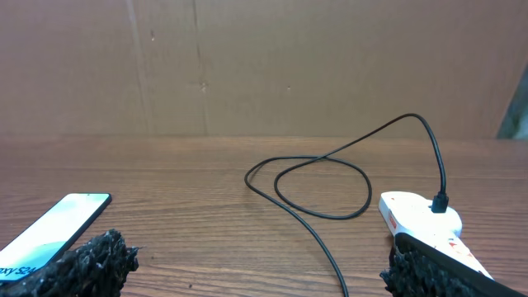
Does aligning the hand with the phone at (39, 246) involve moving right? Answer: Nope
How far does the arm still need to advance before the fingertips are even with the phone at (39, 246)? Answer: 17.4 cm
